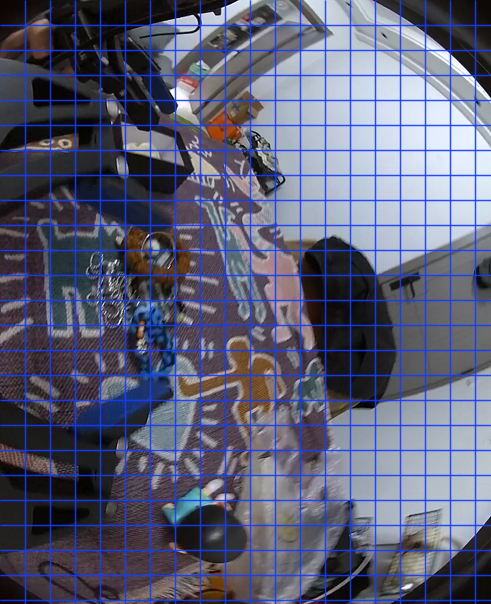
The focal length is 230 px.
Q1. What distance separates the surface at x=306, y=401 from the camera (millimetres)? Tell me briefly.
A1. Depth: 392 mm.

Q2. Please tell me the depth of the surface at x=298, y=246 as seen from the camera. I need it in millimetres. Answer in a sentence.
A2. It's about 649 mm away.

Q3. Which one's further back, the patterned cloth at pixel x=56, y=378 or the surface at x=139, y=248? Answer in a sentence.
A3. That's the surface at x=139, y=248.

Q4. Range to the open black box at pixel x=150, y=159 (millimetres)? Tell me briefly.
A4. About 235 mm from the camera.

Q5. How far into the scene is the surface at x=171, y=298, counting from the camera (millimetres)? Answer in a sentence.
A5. The camera is 266 mm from the surface at x=171, y=298.

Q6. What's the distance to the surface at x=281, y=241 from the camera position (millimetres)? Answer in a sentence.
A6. The camera is 490 mm from the surface at x=281, y=241.

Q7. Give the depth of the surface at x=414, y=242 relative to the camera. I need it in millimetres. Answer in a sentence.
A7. I'd estimate 1162 mm.

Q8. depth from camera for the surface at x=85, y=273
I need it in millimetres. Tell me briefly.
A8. 199 mm.

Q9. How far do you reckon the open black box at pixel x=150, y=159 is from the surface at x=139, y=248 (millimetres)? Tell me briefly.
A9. Estimated: 123 mm.

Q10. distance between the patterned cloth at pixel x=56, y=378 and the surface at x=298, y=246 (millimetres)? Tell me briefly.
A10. Around 652 mm.

